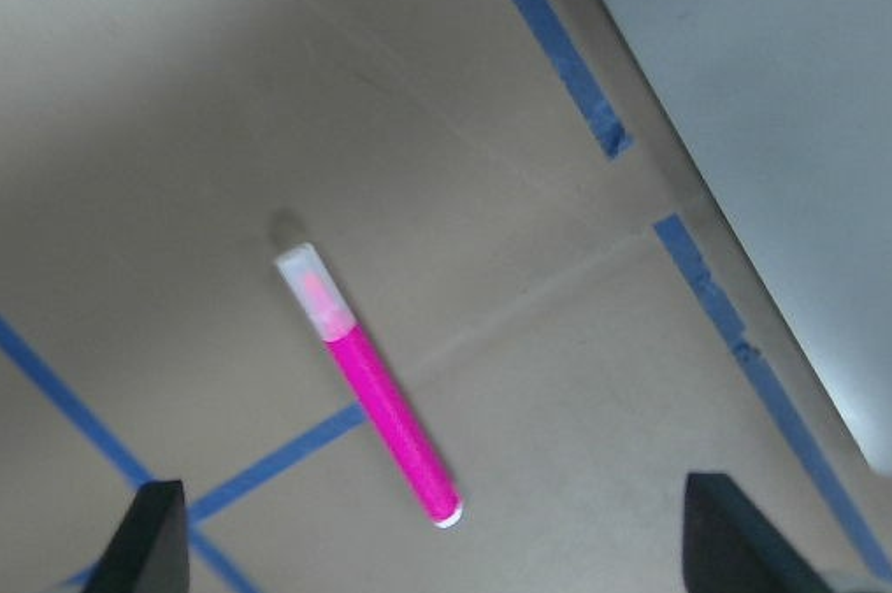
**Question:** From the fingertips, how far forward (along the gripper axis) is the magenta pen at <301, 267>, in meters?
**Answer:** 0.18m

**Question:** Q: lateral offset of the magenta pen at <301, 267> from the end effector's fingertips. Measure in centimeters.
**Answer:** Left: 4cm

